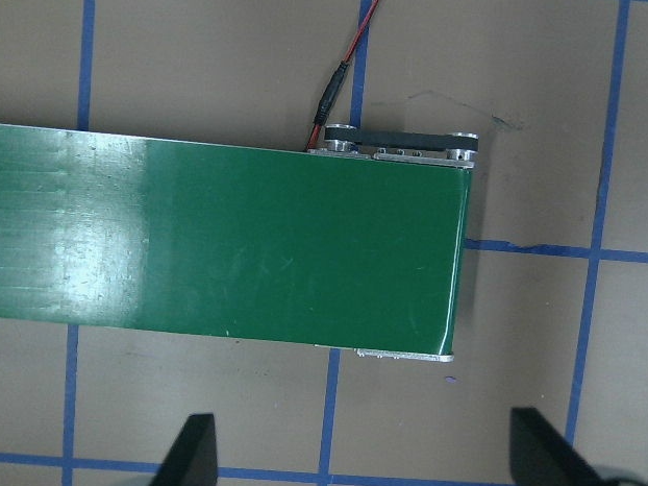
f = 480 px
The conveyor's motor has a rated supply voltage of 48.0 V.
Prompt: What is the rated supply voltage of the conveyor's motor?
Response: 48.0 V

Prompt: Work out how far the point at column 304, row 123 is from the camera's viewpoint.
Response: 435 mm.

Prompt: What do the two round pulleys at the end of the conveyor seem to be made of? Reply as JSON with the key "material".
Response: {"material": "metal"}

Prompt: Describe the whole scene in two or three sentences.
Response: A conveyor with a smooth green belt lies across a tan surface marked with a grid of blue lines. At its right end, a black drive belt runs around two pulleys, and a red and black cable leads away toward the top of the photo. Two dark gripper fingers show at the bottom edge, and nothing is resting on the conveyor.

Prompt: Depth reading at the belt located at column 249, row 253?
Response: The depth is 384 mm.

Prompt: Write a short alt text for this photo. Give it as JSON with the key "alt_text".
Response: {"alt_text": "Overhead view of an empty green conveyor belt on a tan surface marked with a grid of blue lines"}

